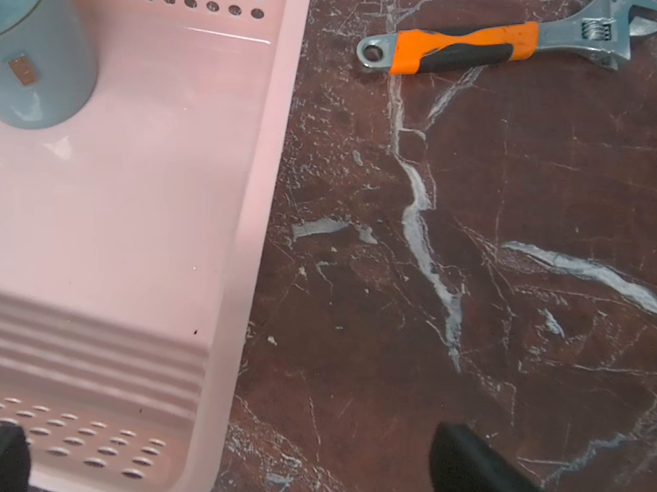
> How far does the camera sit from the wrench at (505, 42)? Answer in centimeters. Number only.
30.0
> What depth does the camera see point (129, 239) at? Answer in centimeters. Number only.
23.3
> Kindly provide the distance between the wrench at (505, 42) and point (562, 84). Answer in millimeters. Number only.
48
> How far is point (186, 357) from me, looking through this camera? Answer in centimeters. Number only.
22.7
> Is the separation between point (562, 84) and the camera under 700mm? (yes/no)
yes
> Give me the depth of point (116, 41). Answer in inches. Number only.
10.2
